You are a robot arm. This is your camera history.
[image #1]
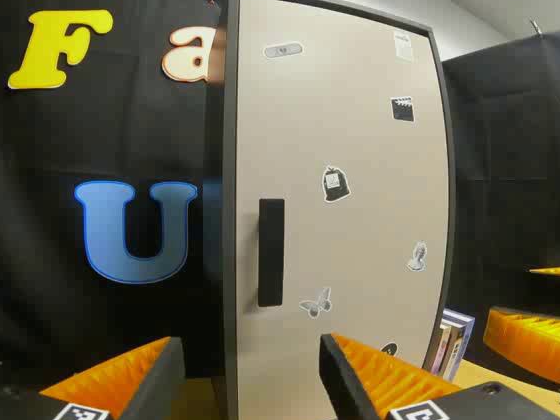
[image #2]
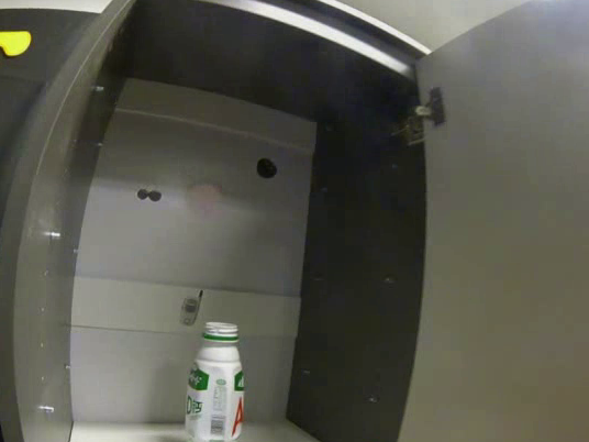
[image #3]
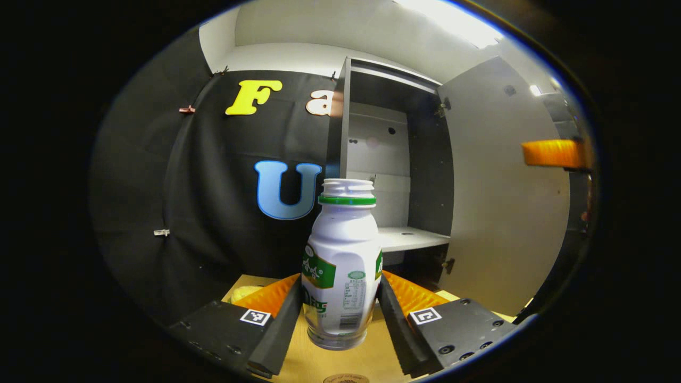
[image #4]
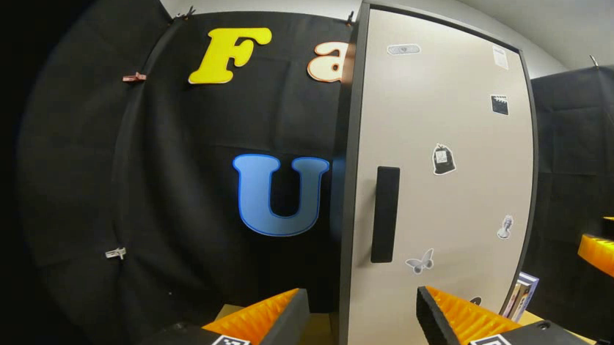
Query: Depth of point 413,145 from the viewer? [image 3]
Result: Around 67.3 cm.
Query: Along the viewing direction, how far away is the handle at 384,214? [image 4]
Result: The depth is 29.8 cm.
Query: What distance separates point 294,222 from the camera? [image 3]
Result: About 77.5 cm from the camera.
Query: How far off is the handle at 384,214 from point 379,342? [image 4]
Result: Best guess: 29.5 cm.
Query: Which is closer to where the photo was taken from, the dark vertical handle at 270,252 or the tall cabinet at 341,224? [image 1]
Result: The dark vertical handle sits closer.
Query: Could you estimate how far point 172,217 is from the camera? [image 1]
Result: Roughly 81.4 cm.
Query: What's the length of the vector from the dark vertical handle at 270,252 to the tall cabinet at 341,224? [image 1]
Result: Somewhere around 11.3 cm.
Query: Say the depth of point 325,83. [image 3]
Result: About 89.5 cm from the camera.
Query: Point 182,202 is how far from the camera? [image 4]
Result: 74.7 cm or so.
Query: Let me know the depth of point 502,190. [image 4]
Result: Somewhere near 29.1 cm.
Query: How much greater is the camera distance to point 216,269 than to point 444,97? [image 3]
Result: About 19.4 cm.
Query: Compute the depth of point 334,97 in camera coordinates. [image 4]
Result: About 83.0 cm.
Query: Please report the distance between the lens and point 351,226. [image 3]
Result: About 9.8 cm.
